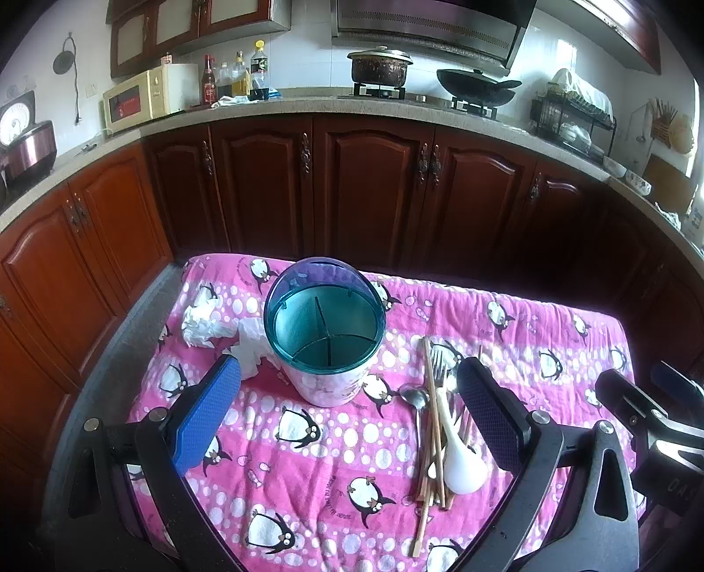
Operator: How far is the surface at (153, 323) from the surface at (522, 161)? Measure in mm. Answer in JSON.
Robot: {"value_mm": 1651}
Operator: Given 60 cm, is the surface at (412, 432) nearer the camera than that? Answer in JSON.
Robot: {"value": true}
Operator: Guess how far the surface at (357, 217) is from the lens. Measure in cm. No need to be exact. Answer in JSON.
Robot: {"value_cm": 100}
